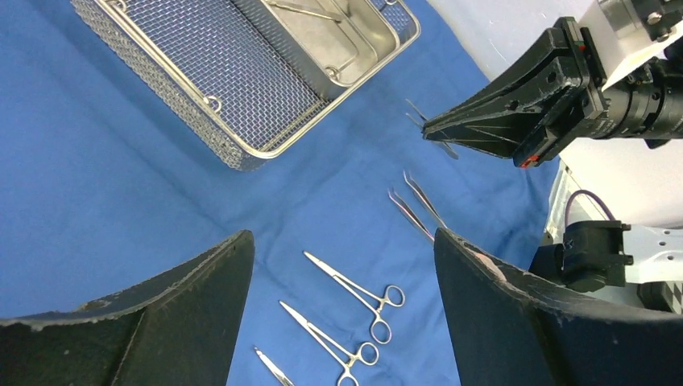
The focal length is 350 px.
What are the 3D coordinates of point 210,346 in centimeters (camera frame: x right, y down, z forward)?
(-3.9, 4.4, 10.0)

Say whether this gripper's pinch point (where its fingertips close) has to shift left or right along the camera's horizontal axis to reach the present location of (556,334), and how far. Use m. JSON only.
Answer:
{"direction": "right", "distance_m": 0.040}

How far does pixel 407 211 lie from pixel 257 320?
0.236m

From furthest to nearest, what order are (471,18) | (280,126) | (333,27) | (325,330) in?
(471,18) > (333,27) > (280,126) > (325,330)

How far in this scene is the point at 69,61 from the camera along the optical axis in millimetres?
316

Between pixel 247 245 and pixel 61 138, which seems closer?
pixel 247 245

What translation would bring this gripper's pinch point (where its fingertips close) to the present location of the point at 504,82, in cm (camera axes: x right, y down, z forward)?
(12.4, -10.5, 11.9)

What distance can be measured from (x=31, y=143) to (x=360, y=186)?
32.0 cm

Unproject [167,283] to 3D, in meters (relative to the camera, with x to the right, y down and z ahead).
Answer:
(-0.046, 0.023, 0.088)

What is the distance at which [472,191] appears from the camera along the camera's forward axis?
0.547 metres

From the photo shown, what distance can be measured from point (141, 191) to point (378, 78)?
0.351 metres

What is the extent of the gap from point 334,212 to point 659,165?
65.9 cm

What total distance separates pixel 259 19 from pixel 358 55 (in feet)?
0.487

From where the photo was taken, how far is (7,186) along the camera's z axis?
26.8cm

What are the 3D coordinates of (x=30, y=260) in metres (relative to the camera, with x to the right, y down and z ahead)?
(-0.241, 0.051, 0.262)

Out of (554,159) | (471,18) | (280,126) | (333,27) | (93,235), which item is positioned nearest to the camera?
(93,235)

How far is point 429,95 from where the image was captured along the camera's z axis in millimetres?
569

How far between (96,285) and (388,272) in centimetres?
29.3

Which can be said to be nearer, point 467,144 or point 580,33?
point 580,33

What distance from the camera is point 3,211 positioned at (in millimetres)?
263

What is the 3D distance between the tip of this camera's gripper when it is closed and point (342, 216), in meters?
0.266

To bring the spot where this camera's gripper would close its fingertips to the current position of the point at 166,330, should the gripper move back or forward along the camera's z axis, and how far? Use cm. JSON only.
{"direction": "back", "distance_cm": 7.4}

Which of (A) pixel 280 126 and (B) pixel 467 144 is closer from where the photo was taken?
(B) pixel 467 144

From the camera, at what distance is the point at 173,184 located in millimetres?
330

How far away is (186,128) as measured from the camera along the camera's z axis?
13.85 inches

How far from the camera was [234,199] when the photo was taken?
0.355 m

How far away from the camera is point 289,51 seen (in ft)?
1.364
